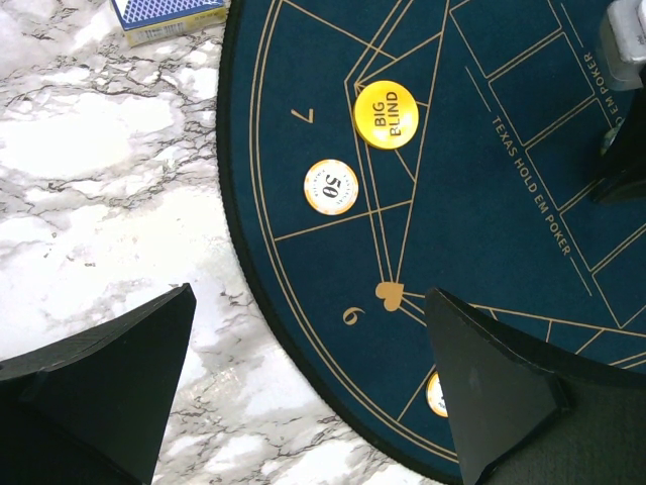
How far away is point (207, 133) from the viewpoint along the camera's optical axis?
272 millimetres

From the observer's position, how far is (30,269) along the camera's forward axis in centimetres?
24.9

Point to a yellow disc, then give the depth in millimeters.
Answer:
(386, 113), 291 millimeters

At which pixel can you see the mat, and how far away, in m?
(485, 212), 0.318 m

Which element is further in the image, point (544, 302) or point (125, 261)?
point (544, 302)

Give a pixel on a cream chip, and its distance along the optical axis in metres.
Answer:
(331, 187), 0.286 metres

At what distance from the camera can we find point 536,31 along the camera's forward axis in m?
0.325

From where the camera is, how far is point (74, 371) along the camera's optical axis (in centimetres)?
7.8

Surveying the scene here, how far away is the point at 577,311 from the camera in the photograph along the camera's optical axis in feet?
1.119

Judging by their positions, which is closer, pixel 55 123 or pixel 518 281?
pixel 55 123

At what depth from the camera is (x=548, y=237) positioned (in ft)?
1.090

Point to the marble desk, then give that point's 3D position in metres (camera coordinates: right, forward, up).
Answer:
[91,181], at (-0.153, 0.256, 0.043)

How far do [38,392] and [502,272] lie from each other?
0.320m

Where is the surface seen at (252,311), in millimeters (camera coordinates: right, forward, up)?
(-52, 281, -46)

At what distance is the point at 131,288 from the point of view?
0.263m

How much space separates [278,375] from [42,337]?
0.155 m

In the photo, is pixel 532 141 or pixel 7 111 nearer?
pixel 7 111

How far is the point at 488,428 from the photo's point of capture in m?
0.095

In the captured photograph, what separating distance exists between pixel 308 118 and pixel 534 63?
0.200 m

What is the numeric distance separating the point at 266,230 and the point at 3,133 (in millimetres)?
174

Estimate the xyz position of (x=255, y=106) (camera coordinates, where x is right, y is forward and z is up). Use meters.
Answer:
(-0.049, 0.274, 0.098)
